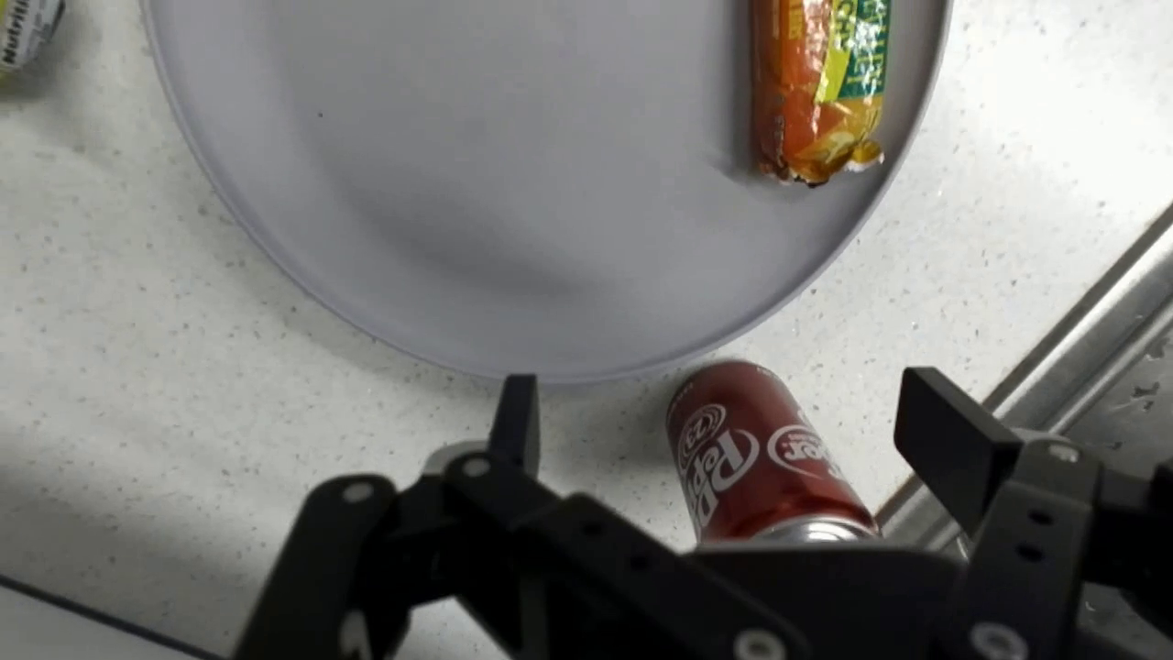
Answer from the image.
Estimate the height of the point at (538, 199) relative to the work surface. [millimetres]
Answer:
0 millimeters
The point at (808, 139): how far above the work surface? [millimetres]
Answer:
27 millimeters
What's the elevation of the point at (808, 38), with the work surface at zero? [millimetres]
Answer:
28 millimeters
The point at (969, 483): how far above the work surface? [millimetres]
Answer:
155 millimeters
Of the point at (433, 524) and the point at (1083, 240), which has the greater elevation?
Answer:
The point at (433, 524)
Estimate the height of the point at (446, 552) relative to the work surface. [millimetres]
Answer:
174 millimeters
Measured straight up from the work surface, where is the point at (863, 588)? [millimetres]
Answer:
195 millimeters
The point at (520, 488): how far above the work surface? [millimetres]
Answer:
172 millimeters
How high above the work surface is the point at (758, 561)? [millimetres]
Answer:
189 millimeters
